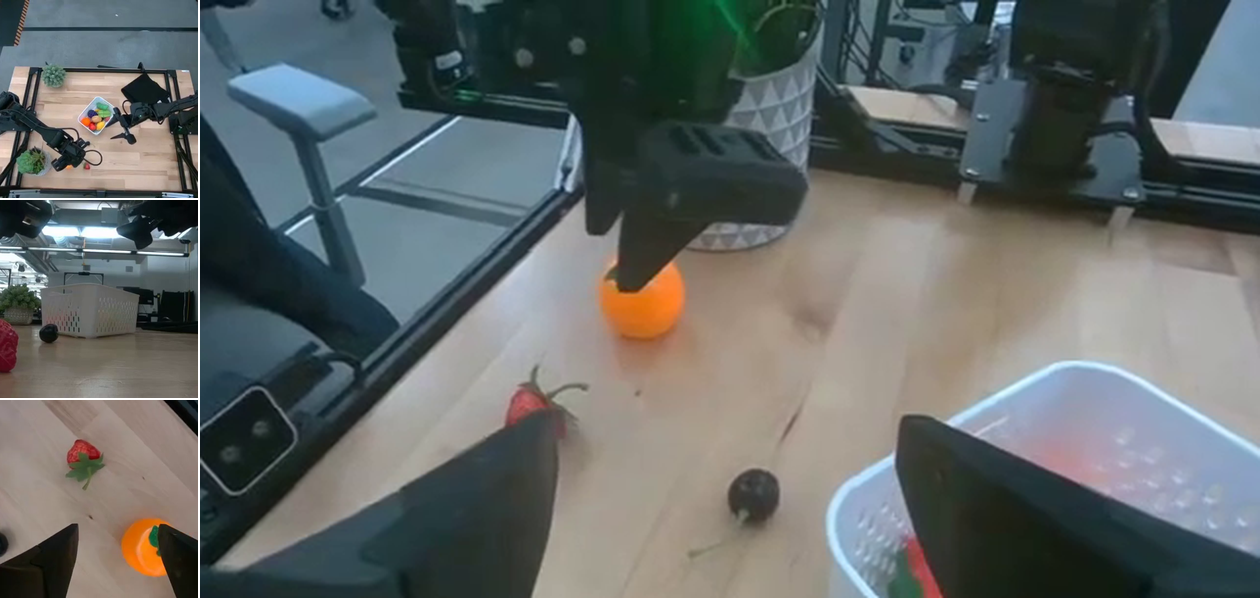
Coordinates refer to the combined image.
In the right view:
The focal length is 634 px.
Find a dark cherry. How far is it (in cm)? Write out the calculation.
Position in the image: (754, 495)
Opposite edges: (754, 470), (754, 526)
Size in pixels = 526 - 470 = 56 px
Real size ~ 2.7 cm
Depth = focal length * real size / size in pixels = 634 * 2.7 / 56 = 30.6 cm
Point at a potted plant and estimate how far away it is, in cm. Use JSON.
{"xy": [761, 78], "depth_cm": 38.8}
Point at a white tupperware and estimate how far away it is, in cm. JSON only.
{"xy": [1162, 465], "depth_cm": 24.2}
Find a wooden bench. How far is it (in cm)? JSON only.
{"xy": [907, 336], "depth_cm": 39.5}
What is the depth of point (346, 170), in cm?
263.2
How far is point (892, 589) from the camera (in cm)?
25.3
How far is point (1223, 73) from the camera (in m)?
2.57
